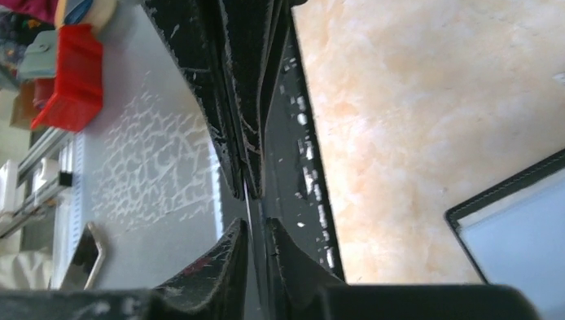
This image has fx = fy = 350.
Depth reading at pixel (247, 95), in millimeters? No need to be exact. -> 111 millimetres
Could you estimate how far pixel (127, 116) is from the camera, in millimeters? No need to be exact. -> 537 millimetres
does pixel (160, 81) exceed 250 millimetres in distance from the camera
Reply YES or NO. -> YES
how far is it pixel (160, 81) to pixel (149, 115)
(in millimeters) No need to be exact. -> 51 millimetres
How far would I have to move to get from pixel (553, 76) to pixel (209, 295) in a straight line, in millimeters? No need to be exact. -> 236 millimetres
